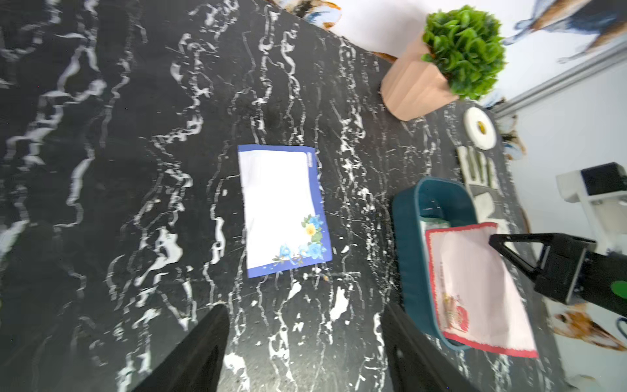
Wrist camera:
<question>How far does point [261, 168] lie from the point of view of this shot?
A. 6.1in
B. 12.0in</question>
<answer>B. 12.0in</answer>
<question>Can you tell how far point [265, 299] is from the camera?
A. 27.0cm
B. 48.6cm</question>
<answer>A. 27.0cm</answer>
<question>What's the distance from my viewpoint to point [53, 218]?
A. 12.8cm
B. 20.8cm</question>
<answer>B. 20.8cm</answer>
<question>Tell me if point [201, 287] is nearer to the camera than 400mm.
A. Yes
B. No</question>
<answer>A. Yes</answer>
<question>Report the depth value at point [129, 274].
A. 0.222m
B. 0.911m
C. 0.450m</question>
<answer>A. 0.222m</answer>
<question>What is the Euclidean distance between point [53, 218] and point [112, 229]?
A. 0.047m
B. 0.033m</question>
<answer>A. 0.047m</answer>
